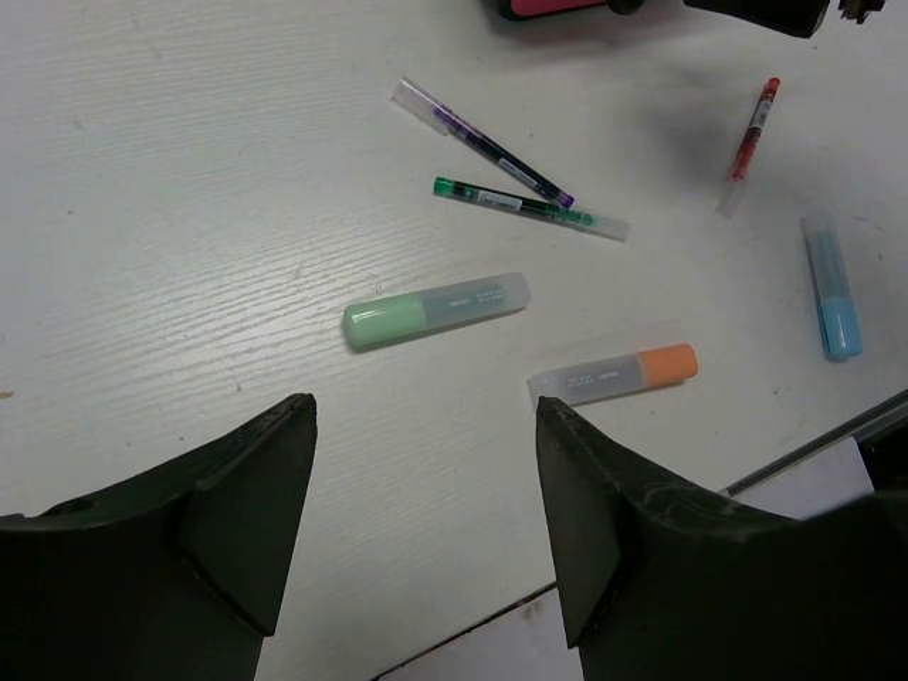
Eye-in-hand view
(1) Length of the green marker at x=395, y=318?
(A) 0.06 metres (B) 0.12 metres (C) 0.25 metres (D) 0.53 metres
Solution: (B)
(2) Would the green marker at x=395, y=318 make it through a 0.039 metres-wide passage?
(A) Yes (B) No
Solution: (A)
